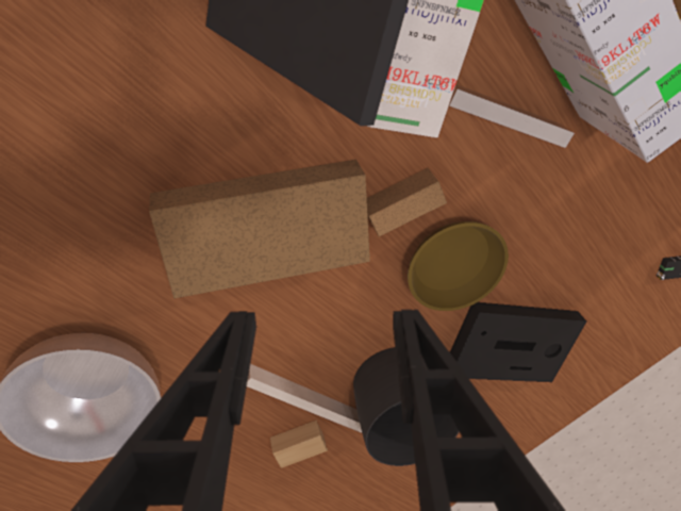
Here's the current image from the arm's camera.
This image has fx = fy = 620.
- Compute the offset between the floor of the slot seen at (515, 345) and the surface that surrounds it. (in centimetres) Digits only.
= 1.2
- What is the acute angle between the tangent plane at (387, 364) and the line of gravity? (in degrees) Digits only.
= 7
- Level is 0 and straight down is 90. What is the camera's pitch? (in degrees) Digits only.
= 54
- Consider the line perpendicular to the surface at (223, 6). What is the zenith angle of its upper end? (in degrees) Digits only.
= 65
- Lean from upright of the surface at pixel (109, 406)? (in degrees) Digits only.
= 50
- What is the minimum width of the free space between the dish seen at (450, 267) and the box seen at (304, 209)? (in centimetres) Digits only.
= 3.9
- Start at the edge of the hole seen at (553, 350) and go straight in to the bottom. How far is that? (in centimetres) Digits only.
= 0.5
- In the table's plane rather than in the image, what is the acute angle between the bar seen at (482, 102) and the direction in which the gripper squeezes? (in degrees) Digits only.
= 23
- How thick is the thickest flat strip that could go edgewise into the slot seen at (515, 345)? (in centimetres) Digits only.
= 1.1
